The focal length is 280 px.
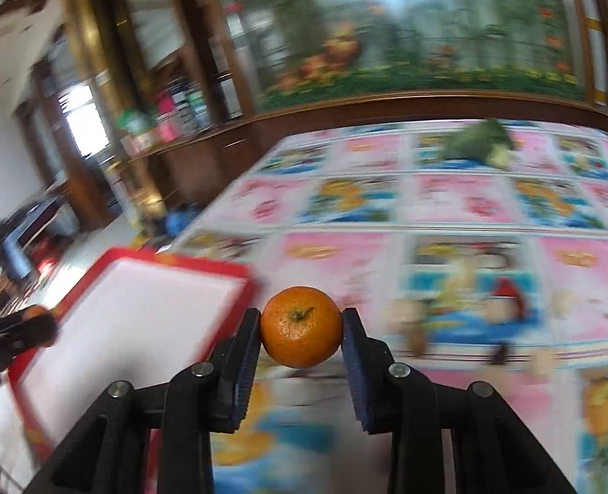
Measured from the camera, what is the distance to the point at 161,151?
1.539 metres

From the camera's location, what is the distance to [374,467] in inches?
4.83

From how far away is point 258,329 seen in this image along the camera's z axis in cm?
11.0

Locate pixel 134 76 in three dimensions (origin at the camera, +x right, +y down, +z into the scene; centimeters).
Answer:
(-127.1, -128.9, 156.5)

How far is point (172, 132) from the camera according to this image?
5.147ft

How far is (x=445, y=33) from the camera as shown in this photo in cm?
85.8

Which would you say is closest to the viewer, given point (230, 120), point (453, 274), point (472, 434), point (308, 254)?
point (472, 434)

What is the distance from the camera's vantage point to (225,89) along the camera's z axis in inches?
55.00

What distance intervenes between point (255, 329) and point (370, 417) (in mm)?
56

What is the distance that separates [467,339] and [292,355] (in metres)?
0.141

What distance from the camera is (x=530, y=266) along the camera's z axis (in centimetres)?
19.9

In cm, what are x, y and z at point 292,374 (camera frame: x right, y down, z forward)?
(-0.8, 9.2, 19.0)

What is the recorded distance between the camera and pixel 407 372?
75 millimetres

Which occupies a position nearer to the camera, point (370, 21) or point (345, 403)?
point (345, 403)

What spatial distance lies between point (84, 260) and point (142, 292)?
300.6 centimetres

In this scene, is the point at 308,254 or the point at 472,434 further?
the point at 308,254

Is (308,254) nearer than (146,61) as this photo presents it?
Yes

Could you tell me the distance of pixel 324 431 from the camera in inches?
5.88

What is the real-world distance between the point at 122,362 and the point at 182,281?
11.4cm

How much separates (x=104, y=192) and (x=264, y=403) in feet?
12.975

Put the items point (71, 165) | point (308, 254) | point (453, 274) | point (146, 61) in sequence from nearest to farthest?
1. point (453, 274)
2. point (308, 254)
3. point (146, 61)
4. point (71, 165)

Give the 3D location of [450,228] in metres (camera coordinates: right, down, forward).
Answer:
(0.155, -0.019, 0.272)

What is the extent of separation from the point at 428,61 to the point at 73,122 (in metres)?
3.779
